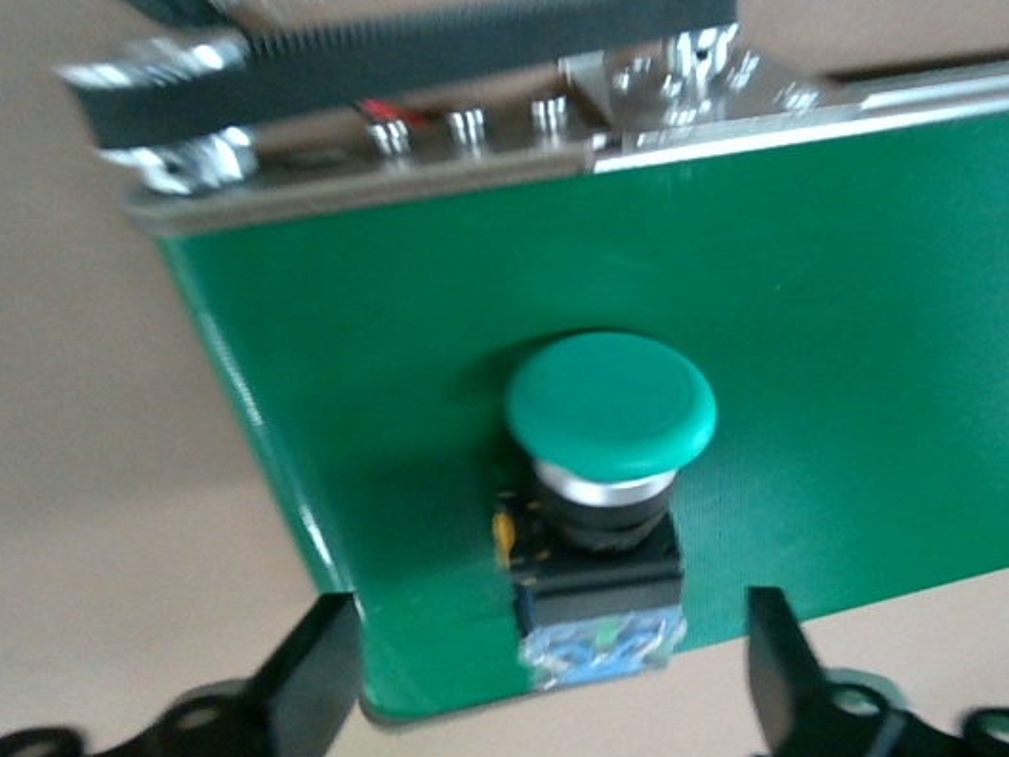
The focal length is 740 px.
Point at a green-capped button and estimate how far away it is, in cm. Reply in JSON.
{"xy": [611, 407], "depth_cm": 14.4}
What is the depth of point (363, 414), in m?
0.151
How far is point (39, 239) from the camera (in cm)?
18.3
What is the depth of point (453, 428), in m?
0.157
